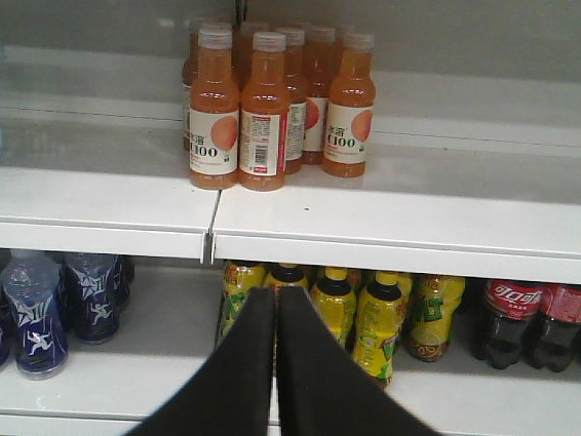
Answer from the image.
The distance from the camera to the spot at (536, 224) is 65.3 centimetres.
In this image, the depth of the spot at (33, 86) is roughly 83.1 centimetres.
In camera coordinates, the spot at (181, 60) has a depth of 82.0 centimetres.
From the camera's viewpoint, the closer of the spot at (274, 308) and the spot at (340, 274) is the spot at (274, 308).
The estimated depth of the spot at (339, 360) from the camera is 8.6 centimetres.
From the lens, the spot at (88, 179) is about 66.1 centimetres away.
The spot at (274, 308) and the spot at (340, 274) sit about 60.1 centimetres from each other.
